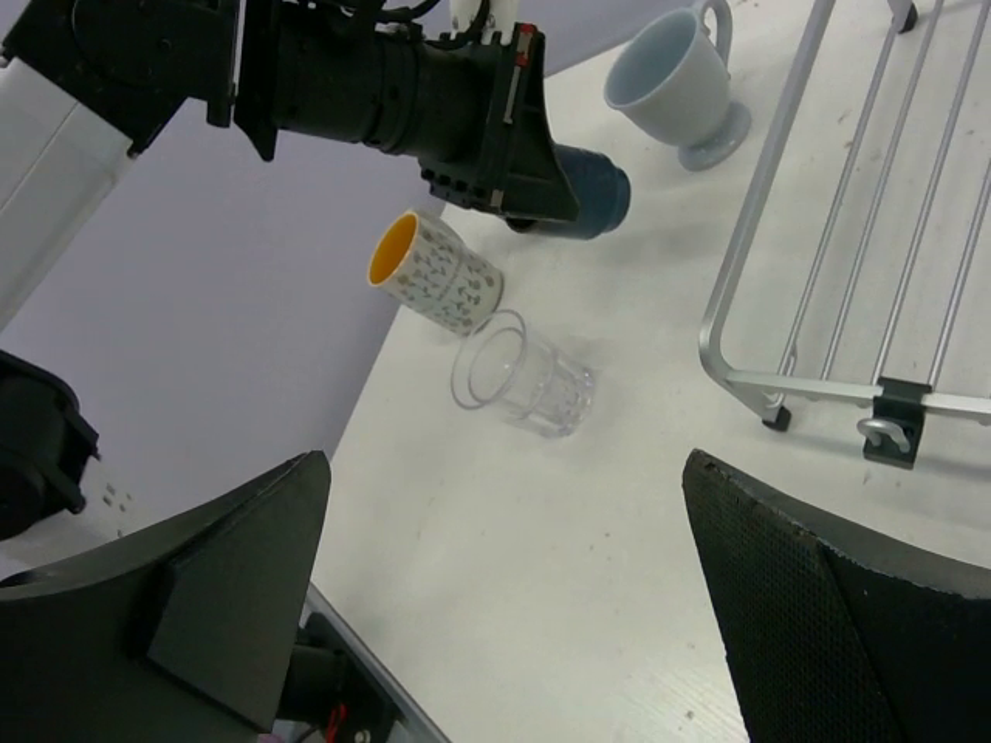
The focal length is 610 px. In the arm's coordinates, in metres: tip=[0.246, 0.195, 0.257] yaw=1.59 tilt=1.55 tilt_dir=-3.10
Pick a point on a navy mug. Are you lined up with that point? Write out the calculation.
Navy mug: pixel (600, 184)
Going straight down, the gripper lands at: (885, 639)
Offset right in the picture ≈ -0.043 m
Offset up in the picture ≈ 0.286 m
Picture right, in the arm's axes = (cos(yaw), sin(yaw)) = (cos(1.59), sin(1.59)) = (-0.019, 1.000)
Picture up, in the arm's axes = (-sin(yaw), cos(yaw)) = (-1.000, -0.019)
Move = offset right · picture right + offset up · picture up = -0.043 · (-0.019, 1.000) + 0.286 · (-1.000, -0.019) = (-0.285, -0.048) m
Target = tip + move = (0.246, 0.195) + (-0.285, -0.048) = (-0.039, 0.147) m
Distance to move = √((-0.285)² + (-0.048)²) = 0.289 m
Lined up (within 0.02 m)? 0.289 ≥ 0.02, so no
